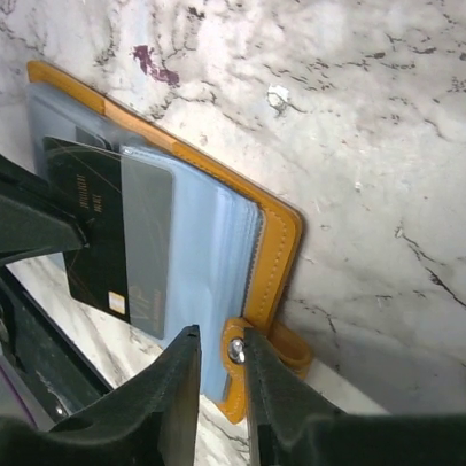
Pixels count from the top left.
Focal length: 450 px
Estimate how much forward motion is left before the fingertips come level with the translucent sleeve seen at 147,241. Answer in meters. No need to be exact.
Around 0.05m to go.
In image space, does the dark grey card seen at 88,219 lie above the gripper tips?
Yes.
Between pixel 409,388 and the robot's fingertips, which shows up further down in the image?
In the image, pixel 409,388 appears further down.
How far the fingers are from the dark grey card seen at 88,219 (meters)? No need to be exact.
About 0.08m.
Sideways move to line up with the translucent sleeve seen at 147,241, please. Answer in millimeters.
31mm to the left, roughly.
